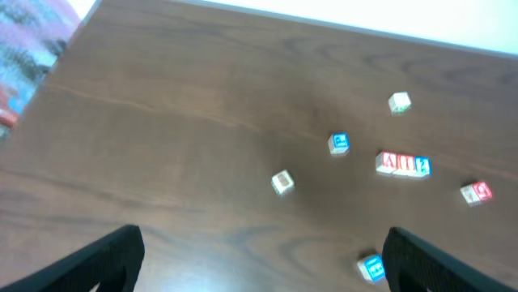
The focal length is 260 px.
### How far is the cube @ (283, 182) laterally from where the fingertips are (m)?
0.041 metres right

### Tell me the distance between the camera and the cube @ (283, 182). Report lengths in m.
0.478 metres

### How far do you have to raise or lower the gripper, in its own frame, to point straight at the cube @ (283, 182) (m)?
0.197 metres down

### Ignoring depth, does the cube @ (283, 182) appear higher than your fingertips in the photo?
yes

